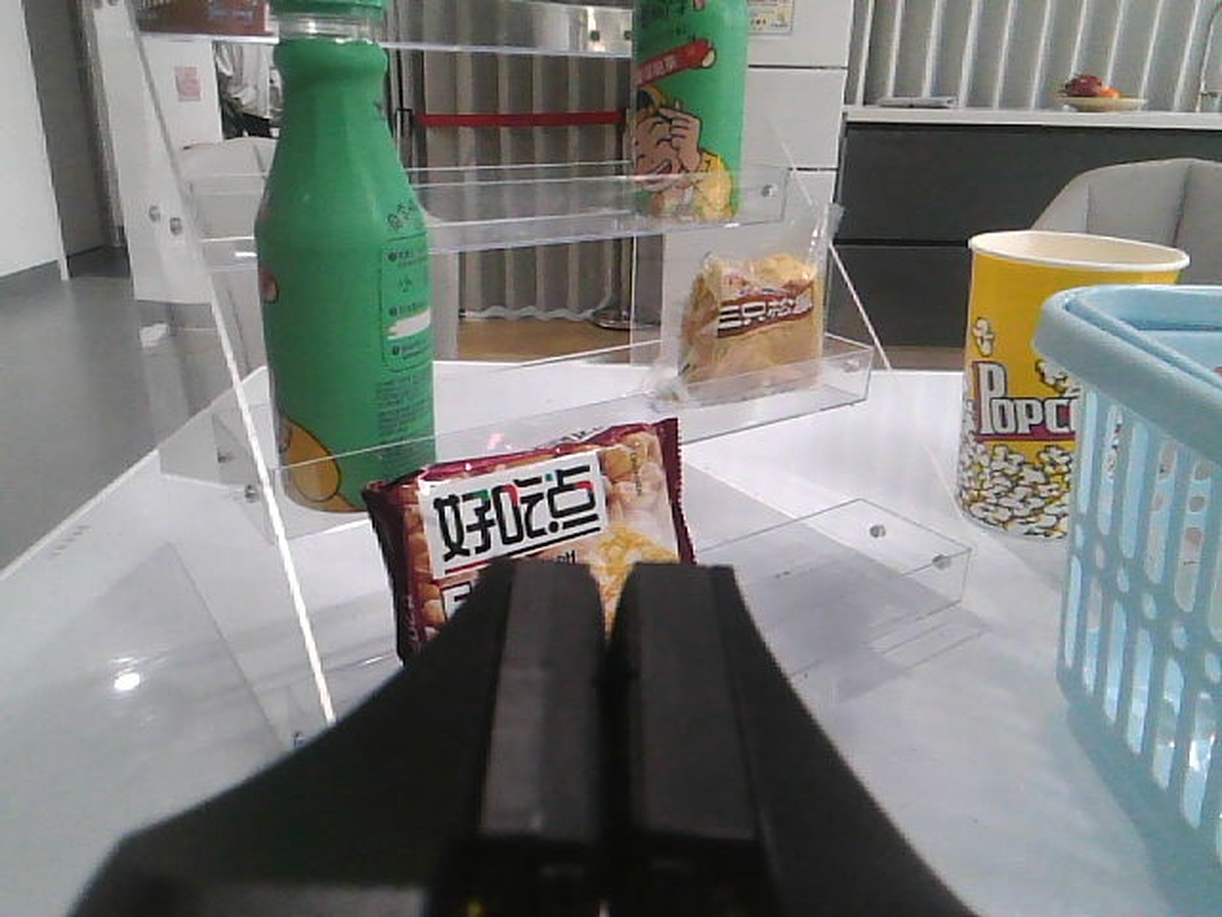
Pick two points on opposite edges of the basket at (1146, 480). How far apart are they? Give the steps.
Actual span: about 21.5 cm
Opposite edges: (1128, 285), (1128, 809)
Span in pixels = 809 - 285 = 524 px
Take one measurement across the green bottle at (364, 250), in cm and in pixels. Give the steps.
Actual span: about 6.5 cm
Opposite edges: (256, 260), (429, 245)
Span in pixels = sqrt((429 - 256)^2 + (260 - 245)^2) = 174 px
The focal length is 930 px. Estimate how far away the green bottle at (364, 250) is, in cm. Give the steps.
Distance = focal length * actual span / span in pixels = 930 * 6.5 / 174 = 34.7 cm
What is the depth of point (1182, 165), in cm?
158.5
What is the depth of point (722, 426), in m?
0.49
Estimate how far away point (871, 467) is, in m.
0.71
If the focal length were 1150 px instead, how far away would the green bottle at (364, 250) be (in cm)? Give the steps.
Distance = focal length * actual span / span in pixels = 1150 * 6.5 / 174 = 43.0 cm
